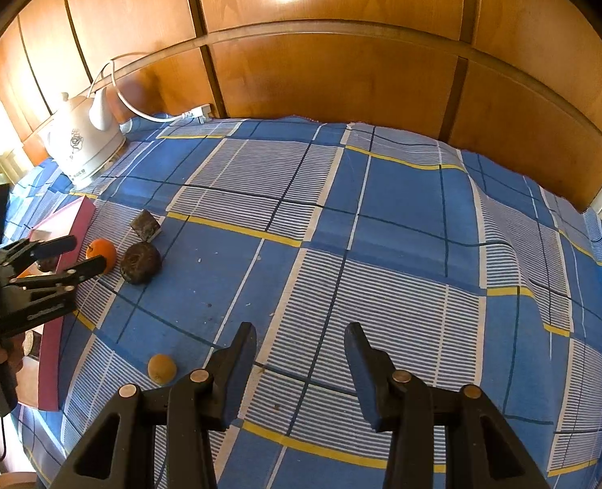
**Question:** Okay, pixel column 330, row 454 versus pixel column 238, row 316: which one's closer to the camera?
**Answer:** Pixel column 330, row 454

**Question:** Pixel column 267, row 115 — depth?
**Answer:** 15.3 in

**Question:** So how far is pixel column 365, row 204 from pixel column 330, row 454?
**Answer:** 8.8 in

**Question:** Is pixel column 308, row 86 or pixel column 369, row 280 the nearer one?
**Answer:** Pixel column 369, row 280

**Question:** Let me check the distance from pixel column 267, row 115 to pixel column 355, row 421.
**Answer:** 17.2 in

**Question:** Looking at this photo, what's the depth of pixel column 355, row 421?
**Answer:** 5.3 in

